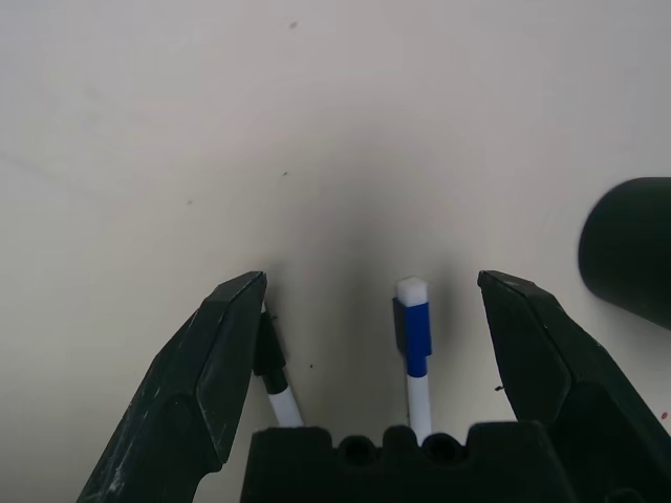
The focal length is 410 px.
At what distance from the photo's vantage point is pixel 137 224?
137mm

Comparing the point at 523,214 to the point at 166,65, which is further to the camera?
the point at 523,214

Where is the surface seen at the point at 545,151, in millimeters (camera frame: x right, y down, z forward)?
(90, -42, 173)

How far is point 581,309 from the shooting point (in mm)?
197

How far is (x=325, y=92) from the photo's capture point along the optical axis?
144mm

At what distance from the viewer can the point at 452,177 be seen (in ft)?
0.539

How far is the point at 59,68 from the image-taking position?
0.397 feet

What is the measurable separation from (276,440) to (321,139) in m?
0.109

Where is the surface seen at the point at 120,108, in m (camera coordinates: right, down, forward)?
(-0.066, -0.044, 0.128)

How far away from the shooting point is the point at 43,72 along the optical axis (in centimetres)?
12.0

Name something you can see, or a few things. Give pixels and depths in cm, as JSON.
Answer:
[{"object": "blue-capped pen", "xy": [415, 341], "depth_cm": 16.8}]

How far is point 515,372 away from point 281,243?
0.087m

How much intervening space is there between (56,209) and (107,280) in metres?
0.027

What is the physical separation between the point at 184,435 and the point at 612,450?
77 millimetres

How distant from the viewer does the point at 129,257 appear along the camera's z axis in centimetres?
13.8

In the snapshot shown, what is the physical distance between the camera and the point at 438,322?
178 millimetres

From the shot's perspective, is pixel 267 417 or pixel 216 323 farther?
pixel 267 417

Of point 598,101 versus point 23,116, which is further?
point 598,101
